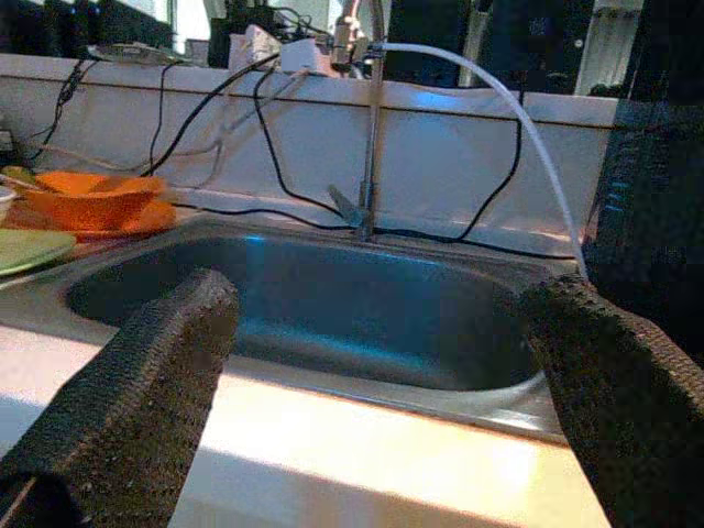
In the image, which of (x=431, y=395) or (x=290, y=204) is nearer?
(x=431, y=395)

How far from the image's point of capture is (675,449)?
0.201 feet

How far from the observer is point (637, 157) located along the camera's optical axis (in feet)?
1.410

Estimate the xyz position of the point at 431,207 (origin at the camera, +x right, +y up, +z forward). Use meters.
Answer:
(0.125, 0.079, 0.699)

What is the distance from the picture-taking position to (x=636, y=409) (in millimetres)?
68

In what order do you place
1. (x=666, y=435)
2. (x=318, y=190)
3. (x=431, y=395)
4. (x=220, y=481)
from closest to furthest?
(x=666, y=435) < (x=220, y=481) < (x=431, y=395) < (x=318, y=190)

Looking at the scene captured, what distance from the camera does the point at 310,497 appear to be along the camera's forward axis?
21.5 centimetres

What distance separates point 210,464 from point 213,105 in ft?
2.019

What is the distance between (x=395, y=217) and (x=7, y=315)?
0.513m

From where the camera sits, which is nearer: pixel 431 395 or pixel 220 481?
pixel 220 481

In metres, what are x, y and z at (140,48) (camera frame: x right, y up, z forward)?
(-0.327, 0.321, 0.680)

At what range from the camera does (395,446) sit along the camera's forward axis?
236 millimetres

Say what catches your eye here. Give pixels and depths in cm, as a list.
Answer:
- faucet (374, 125): 62.6 cm

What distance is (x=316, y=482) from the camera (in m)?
0.212

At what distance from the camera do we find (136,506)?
0.197 feet

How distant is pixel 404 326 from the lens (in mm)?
637

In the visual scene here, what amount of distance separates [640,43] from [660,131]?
13.0 cm

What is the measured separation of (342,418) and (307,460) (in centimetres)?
4.0
